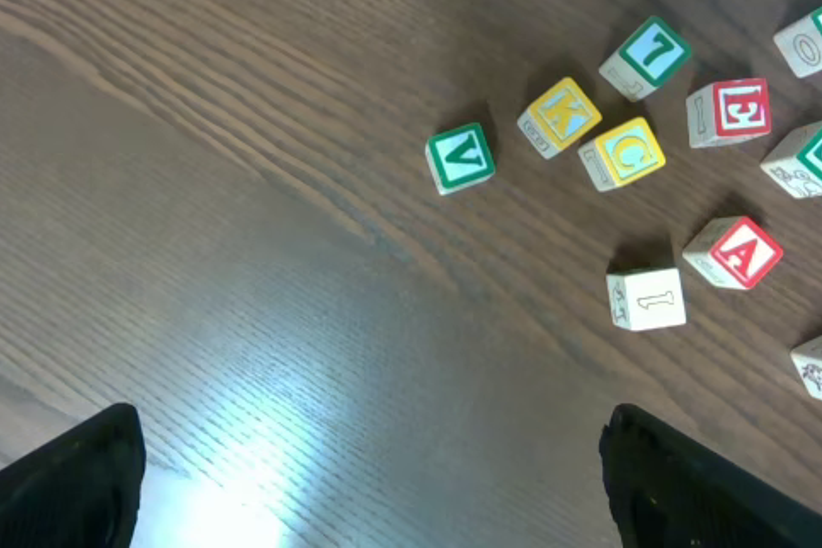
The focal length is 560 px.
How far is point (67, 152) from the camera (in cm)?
34.7
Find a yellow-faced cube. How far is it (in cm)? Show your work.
Location: (562, 114)
Opposite edges: (541, 97), (575, 140)
Apparent size = √((575 - 541)² + (140 - 97)²) = 55 px
Physical size ≈ 3.0 cm
Depth = focal length · physical size / apparent size = 560 · 3.0 / 55 = 30.5 cm
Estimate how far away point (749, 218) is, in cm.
32.2
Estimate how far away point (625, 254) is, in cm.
32.6
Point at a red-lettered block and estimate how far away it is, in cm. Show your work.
Location: (732, 251)
Opposite edges: (709, 280), (756, 227)
Apparent size = √((756 - 709)² + (280 - 227)²) = 71 px
Physical size ≈ 3.7 cm
Depth = focal length · physical size / apparent size = 560 · 3.7 / 71 = 29.2 cm
